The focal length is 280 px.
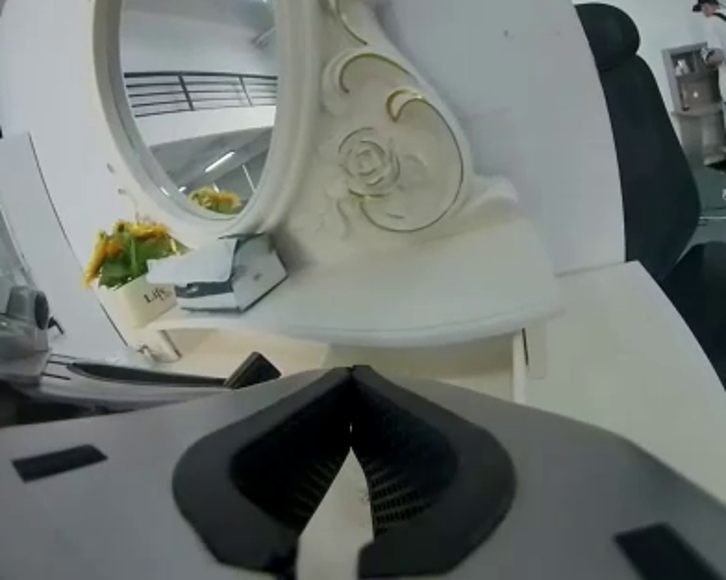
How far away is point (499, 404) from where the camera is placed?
0.085m

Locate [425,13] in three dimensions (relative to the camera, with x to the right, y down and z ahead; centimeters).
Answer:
(6.3, -25.4, 18.1)

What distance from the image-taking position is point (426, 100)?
196 millimetres

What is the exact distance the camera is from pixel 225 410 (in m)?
0.081

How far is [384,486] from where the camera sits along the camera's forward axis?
9.7 centimetres

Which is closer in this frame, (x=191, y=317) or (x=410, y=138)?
(x=410, y=138)

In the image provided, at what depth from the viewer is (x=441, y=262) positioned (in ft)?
0.785

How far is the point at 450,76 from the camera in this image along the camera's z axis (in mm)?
210

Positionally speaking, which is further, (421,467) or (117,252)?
(117,252)

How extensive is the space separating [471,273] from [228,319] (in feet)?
0.847

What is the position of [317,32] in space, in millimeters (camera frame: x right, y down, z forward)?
(-41, -233, 186)

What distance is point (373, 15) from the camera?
0.178m

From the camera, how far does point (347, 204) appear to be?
0.289 meters

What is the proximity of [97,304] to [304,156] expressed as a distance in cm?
167.5

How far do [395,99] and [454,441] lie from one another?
0.249 meters

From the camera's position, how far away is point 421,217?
264 mm

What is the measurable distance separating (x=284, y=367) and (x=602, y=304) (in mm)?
358

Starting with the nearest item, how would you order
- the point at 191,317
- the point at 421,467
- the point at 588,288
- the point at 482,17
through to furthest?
the point at 421,467
the point at 482,17
the point at 588,288
the point at 191,317

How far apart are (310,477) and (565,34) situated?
14.03 inches

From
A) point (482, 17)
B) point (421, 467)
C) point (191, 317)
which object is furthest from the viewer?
point (191, 317)

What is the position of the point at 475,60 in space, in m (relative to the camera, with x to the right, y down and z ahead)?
(0.109, -0.207, 0.195)

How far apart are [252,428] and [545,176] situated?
300 millimetres

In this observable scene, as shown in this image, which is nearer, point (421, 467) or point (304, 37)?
point (421, 467)
